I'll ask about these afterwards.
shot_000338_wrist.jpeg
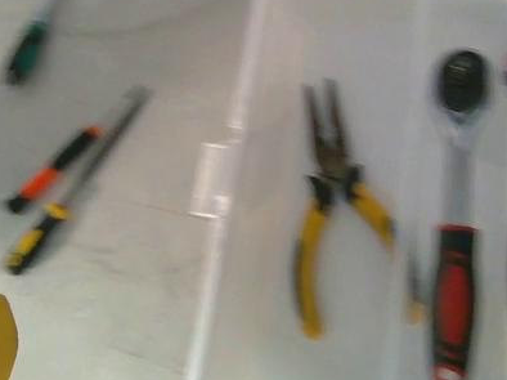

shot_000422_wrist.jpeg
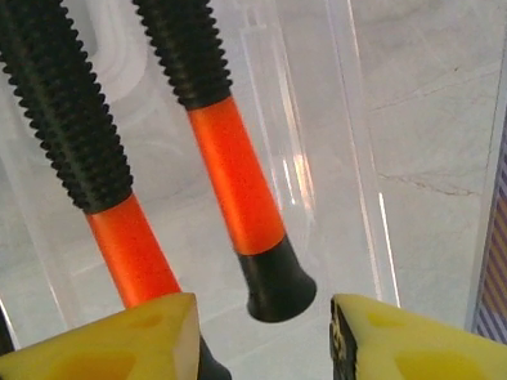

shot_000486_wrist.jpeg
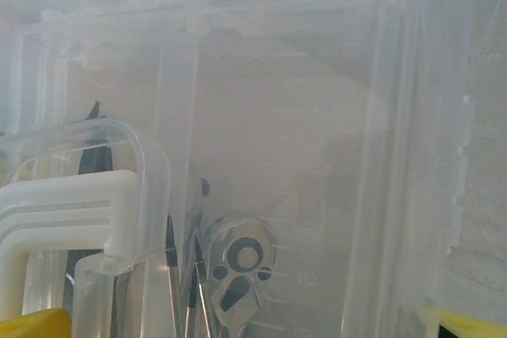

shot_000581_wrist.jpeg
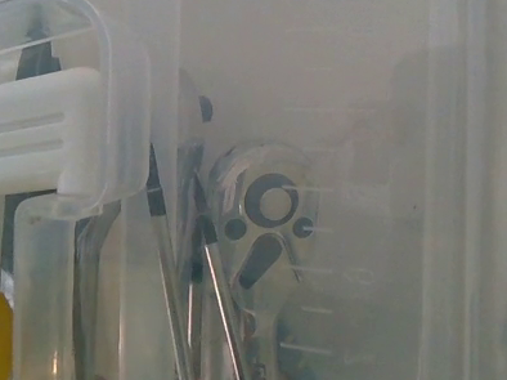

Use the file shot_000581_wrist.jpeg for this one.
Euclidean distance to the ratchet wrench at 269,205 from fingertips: 7.7 centimeters
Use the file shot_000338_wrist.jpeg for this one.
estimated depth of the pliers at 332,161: 32.4 centimeters
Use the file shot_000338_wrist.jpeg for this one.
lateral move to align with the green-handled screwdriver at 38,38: 19.8 centimeters left
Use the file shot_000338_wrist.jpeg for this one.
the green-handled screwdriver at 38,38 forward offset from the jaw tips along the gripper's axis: 36.9 centimeters
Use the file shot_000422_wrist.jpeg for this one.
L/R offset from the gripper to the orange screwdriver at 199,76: 1.2 centimeters left
